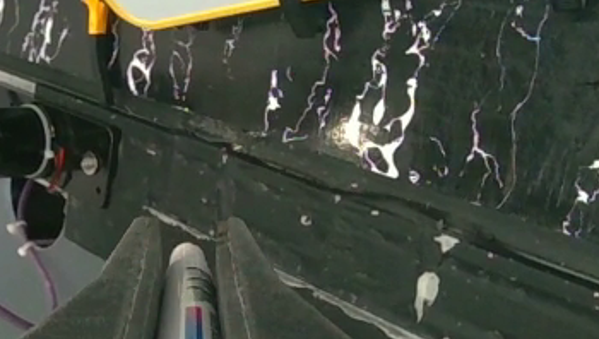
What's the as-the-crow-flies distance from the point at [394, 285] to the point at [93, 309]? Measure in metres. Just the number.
0.367

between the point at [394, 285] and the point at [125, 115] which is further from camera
point at [125, 115]

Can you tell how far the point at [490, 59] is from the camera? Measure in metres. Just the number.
0.399

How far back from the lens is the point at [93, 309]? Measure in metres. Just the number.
0.094

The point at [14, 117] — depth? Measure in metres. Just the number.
0.600

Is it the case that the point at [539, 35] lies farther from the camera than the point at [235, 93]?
No.

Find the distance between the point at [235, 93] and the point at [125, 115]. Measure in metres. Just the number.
0.120

